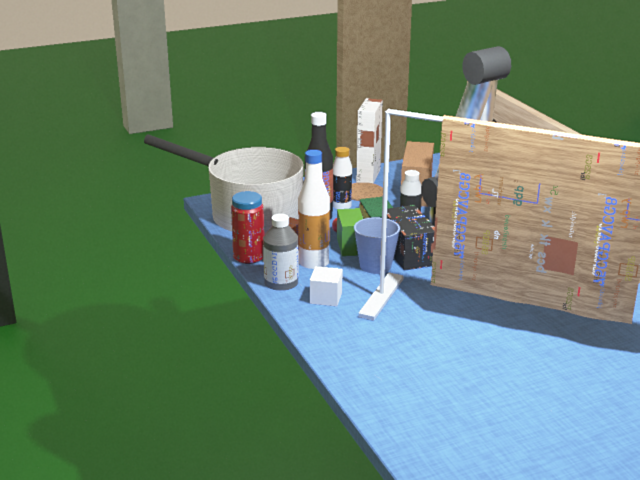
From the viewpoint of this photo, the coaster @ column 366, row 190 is 2.23 metres away.
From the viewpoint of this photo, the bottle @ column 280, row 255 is 1.80 metres away.
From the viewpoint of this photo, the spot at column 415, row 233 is 1.88 metres away.
